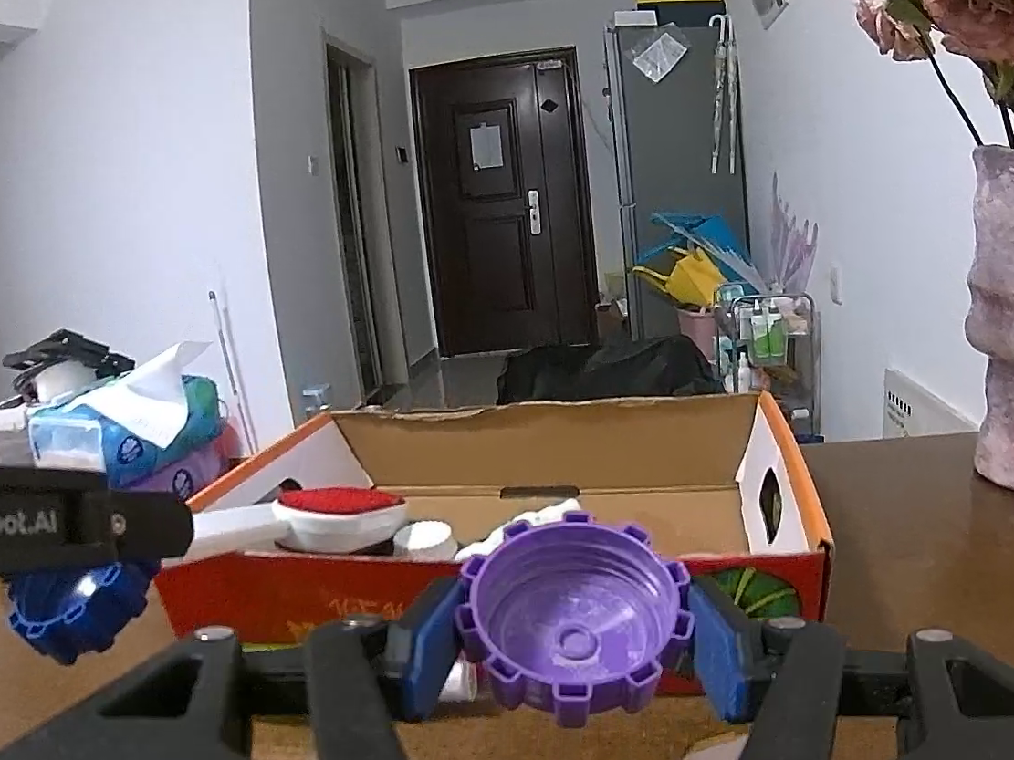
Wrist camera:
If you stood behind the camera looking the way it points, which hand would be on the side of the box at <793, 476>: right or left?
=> right
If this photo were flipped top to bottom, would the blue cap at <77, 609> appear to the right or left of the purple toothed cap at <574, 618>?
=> left
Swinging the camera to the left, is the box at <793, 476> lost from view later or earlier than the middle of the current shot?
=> earlier
